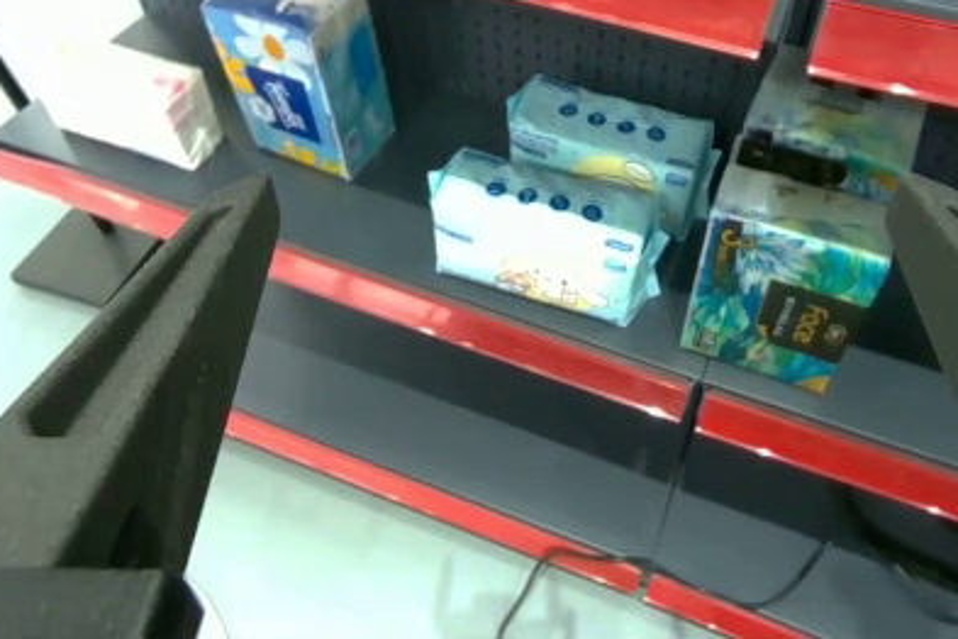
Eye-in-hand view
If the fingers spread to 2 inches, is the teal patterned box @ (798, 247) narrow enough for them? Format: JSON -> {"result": false}
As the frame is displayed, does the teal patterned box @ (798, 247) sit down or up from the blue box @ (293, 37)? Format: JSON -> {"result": "down"}
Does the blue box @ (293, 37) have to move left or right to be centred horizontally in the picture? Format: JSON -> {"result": "right"}
